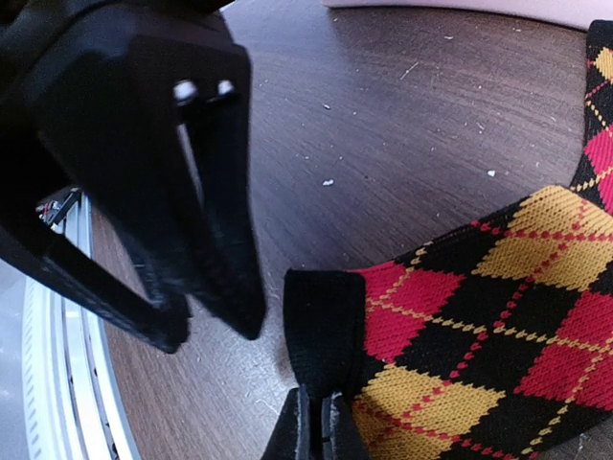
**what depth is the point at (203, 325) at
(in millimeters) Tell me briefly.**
From the viewpoint of this photo, the point at (203, 325) is 137 millimeters away.

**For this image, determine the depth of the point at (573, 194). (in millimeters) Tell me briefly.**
The point at (573, 194) has a depth from the camera of 72 millimeters.

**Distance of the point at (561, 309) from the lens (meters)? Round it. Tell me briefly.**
The point at (561, 309) sits 0.07 meters from the camera.

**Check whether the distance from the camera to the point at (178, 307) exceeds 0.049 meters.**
yes

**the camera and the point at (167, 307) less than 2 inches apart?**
no

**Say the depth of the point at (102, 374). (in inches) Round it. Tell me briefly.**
The camera is separated from the point at (102, 374) by 6 inches.

